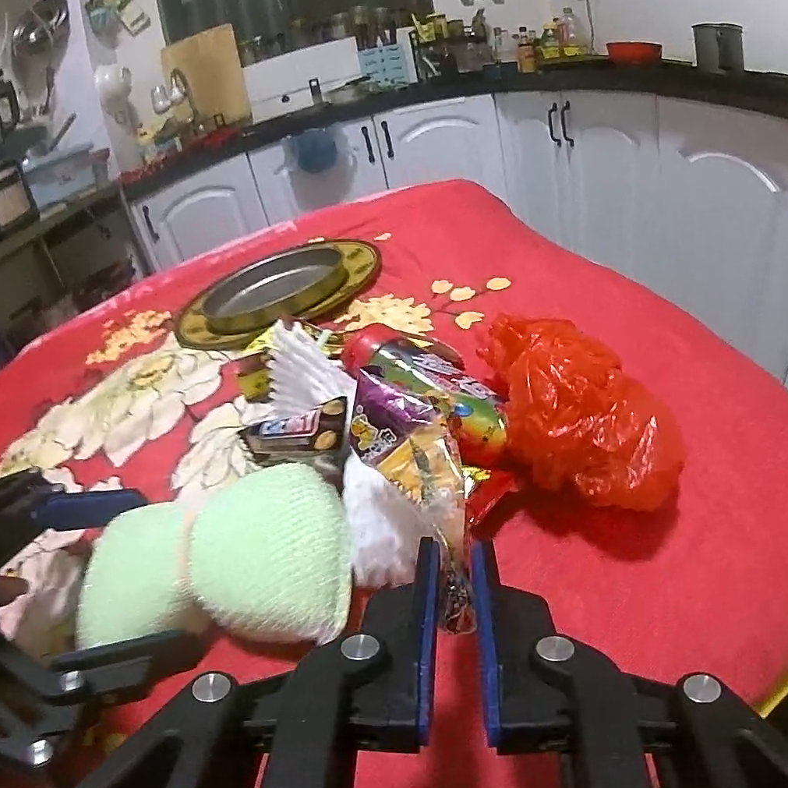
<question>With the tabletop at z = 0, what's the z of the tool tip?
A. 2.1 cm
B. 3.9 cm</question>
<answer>B.</answer>
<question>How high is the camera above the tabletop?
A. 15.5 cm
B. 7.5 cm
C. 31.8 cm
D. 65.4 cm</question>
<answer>A.</answer>
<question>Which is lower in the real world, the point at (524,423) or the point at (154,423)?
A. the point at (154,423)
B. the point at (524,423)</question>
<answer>A.</answer>
